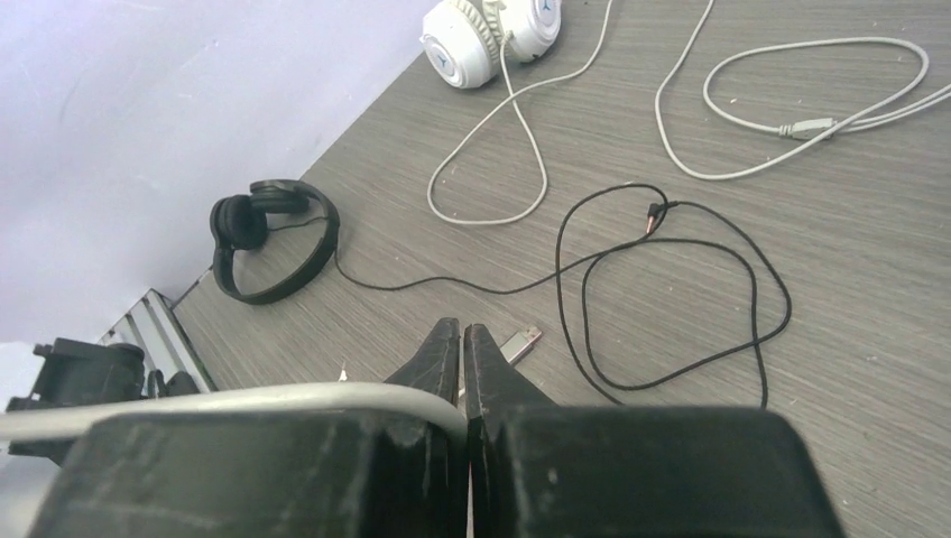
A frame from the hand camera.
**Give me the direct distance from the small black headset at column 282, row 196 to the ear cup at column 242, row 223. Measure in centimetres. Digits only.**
6.2

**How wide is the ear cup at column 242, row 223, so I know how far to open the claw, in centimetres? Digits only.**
5.7

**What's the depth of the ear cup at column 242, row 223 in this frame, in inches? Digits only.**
22.9

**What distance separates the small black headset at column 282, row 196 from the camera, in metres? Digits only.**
0.570

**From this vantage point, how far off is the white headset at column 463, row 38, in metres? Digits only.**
0.529

